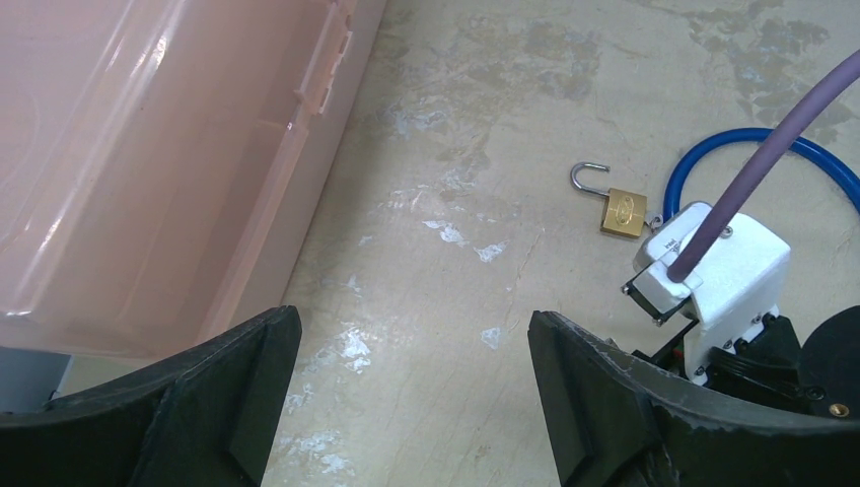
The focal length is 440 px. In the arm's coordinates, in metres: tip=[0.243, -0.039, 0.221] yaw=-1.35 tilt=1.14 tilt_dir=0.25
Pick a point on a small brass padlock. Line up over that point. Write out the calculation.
Small brass padlock: pixel (622, 223)
Where the gripper would land: (440, 355)
Error right in the image: about 0.150 m
Error up in the image: about 0.105 m
Image right, in the arm's axes = (cos(yaw), sin(yaw)) = (cos(-1.35), sin(-1.35)) = (0.219, -0.976)
Image up, in the arm's axes = (-sin(yaw), cos(yaw)) = (0.976, 0.219)
Move = error right * image right + error up * image up = 0.150 * (0.219, -0.976) + 0.105 * (0.976, 0.219) = (0.135, -0.123) m
Goal = tip + move = (0.243, -0.039) + (0.135, -0.123) = (0.378, -0.162) m
Distance to move = sqrt(0.135^2 + (-0.123)^2) = 0.183 m
Lined up before moving (within 0.02 m)? 0.183 >= 0.02, so no
